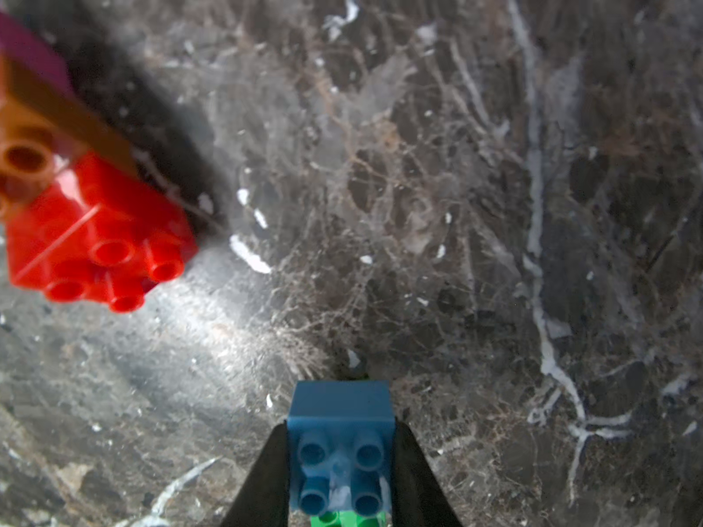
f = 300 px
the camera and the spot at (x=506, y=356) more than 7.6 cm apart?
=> Yes
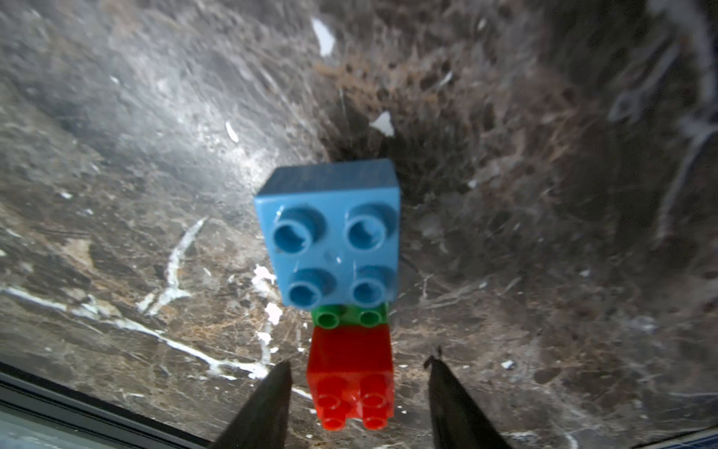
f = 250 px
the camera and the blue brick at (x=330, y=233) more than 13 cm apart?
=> No
